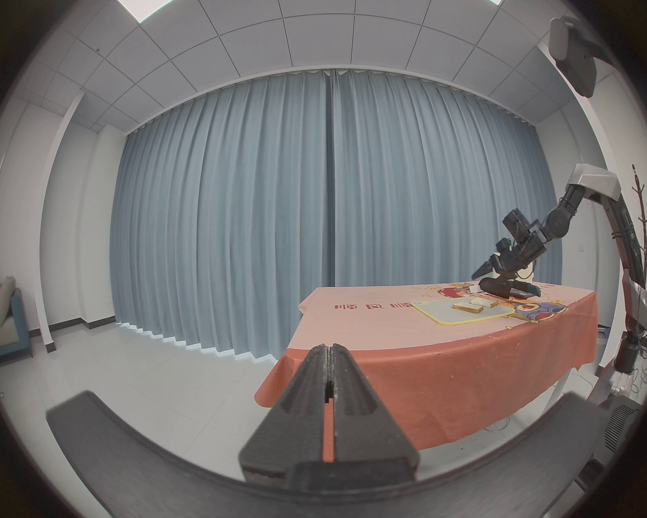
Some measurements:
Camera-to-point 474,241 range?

1.25 metres.

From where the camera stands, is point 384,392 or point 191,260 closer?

Point 384,392.

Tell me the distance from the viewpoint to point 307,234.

1.31 metres.

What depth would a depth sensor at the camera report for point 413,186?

1.28 metres.

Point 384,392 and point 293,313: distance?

1.22 metres.

